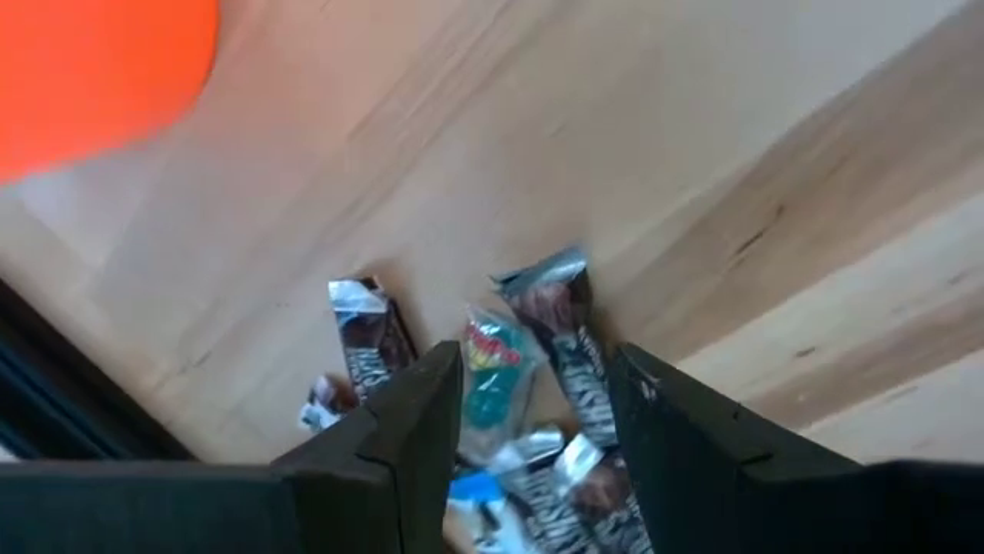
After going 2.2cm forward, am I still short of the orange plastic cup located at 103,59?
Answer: yes
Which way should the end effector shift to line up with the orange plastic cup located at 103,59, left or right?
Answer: left
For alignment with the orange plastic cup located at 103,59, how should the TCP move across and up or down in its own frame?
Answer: 11.6cm left, 6.6cm up
